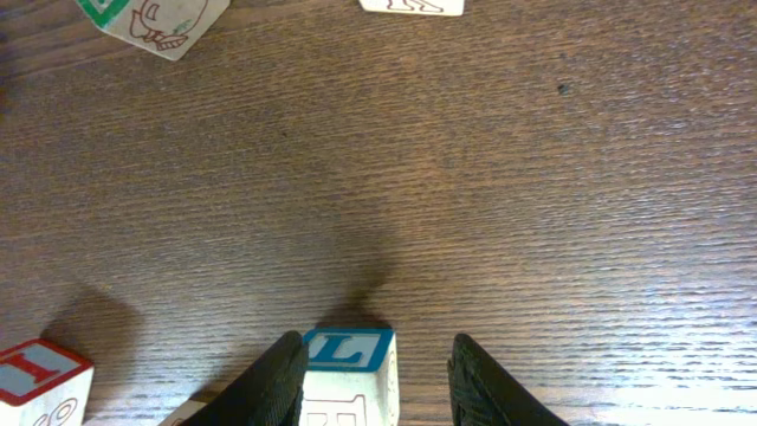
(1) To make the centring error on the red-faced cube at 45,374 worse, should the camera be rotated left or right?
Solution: Right
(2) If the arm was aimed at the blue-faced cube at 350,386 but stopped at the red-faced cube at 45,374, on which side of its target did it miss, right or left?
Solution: Left
